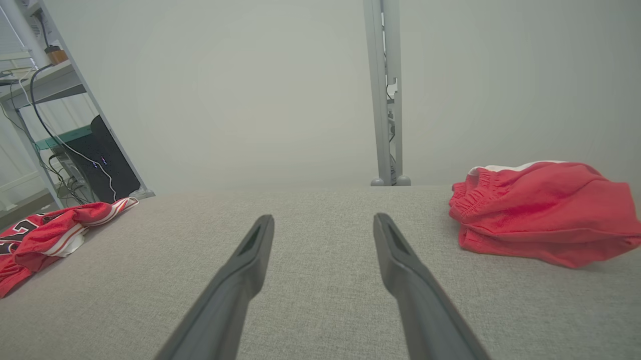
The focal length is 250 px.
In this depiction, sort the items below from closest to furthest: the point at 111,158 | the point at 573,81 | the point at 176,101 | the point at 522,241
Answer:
1. the point at 522,241
2. the point at 573,81
3. the point at 176,101
4. the point at 111,158

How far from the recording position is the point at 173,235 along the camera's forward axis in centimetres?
38.4

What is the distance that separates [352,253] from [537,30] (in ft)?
1.863

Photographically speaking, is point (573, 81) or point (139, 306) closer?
point (139, 306)

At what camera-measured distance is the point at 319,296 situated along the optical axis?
22.8 cm

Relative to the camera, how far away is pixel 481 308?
192 millimetres

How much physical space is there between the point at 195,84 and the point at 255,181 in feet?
1.118

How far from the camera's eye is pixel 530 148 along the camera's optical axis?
0.561 m

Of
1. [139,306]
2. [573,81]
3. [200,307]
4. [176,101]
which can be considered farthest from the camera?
[176,101]

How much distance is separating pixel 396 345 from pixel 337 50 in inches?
22.82

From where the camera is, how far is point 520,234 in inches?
8.52

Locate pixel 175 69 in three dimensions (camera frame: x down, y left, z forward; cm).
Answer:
(-32.1, 42.0, 71.1)

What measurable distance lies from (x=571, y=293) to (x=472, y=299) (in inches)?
3.06

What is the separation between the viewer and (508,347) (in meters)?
0.165

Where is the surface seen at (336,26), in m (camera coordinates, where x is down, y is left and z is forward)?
(-0.345, -0.039, 0.552)

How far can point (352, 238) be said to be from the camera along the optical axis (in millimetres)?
293

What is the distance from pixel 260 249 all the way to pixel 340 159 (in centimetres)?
63.5

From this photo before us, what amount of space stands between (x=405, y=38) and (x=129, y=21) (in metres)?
0.756

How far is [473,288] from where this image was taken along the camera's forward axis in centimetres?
20.8

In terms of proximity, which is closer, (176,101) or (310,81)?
(310,81)

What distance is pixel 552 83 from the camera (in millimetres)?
489

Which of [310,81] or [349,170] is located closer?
[310,81]

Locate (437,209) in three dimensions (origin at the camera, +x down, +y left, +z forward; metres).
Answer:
(0.040, -0.155, 0.323)
